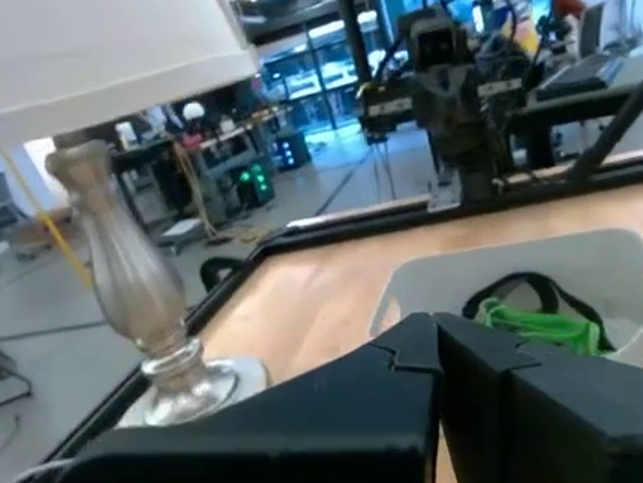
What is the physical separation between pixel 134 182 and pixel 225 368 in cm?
435.9

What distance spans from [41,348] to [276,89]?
2804 millimetres

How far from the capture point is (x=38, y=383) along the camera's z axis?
2.749 meters

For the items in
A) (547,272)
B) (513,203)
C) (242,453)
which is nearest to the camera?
(242,453)

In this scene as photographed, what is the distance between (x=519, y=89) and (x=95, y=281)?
452 mm

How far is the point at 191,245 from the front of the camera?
399.9 cm

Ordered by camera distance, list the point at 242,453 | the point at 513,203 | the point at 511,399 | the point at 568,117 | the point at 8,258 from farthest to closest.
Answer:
the point at 8,258, the point at 568,117, the point at 513,203, the point at 511,399, the point at 242,453

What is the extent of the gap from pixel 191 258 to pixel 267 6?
2.695 metres

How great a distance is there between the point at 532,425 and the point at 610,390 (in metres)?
0.011

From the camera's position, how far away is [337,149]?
4670mm

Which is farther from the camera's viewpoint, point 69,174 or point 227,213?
point 227,213

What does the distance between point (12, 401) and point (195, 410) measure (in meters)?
2.762

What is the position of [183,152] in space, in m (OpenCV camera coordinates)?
(-1.130, -0.741, 4.212)

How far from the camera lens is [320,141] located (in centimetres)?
463.9

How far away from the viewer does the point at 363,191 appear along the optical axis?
140.35 inches

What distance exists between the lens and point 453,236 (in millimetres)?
661

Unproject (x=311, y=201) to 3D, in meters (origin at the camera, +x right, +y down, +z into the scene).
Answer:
(-0.071, -0.313, 3.898)

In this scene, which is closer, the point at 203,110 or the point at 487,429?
the point at 487,429

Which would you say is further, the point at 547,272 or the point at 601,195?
the point at 601,195

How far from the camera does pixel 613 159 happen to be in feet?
2.355

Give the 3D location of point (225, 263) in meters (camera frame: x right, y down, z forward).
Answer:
(-0.147, 0.034, 0.783)

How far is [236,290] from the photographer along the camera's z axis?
2.380 feet

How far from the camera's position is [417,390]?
0.200ft
